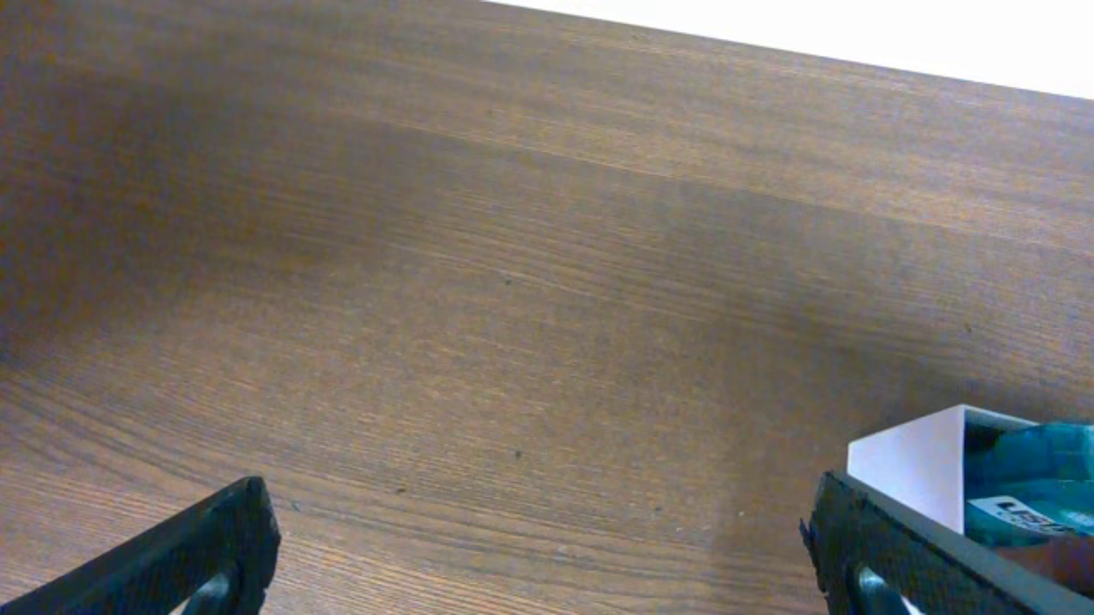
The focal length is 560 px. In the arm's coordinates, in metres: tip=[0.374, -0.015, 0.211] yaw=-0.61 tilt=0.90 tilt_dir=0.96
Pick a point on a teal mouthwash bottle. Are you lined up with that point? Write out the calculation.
Teal mouthwash bottle: at (1031, 475)
Spot straight below the gripper: (545, 548)
Gap right in the image ≈ 0.184 m
Gap up in the image ≈ 0.023 m
Image right, in the arm's axes = (cos(yaw), sin(yaw)) = (cos(-0.61), sin(-0.61)) = (0.820, -0.573)
Image up, in the arm's axes = (-sin(yaw), cos(yaw)) = (0.573, 0.820)
Move = gap right * image right + gap up * image up = 0.184 * (0.820, -0.573) + 0.023 * (0.573, 0.820) = (0.164, -0.087) m
Goal = tip + move = (0.374, -0.015) + (0.164, -0.087) = (0.538, -0.102) m
Distance to move = sqrt(0.164^2 + (-0.087)^2) = 0.186 m
Lined up (within 0.02 m)? 0.186 >= 0.02, so no
